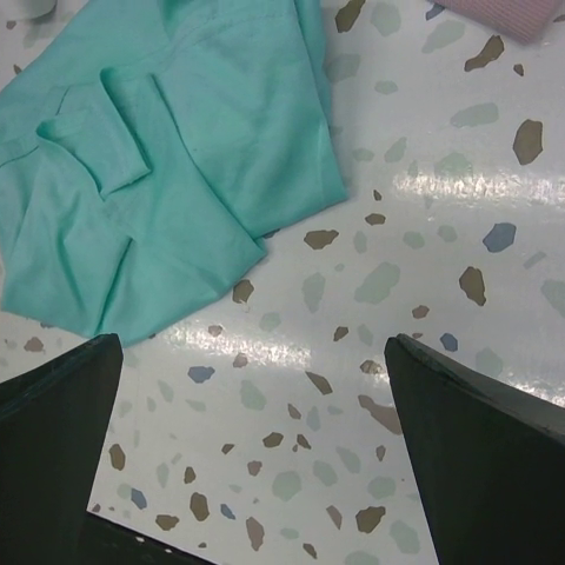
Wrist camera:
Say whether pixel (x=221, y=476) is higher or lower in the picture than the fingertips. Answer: lower
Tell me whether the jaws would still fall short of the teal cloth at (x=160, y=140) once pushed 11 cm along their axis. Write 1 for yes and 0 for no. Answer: 1
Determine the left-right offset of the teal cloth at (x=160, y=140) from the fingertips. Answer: 5 cm left
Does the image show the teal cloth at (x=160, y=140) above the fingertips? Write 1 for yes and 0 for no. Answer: 1
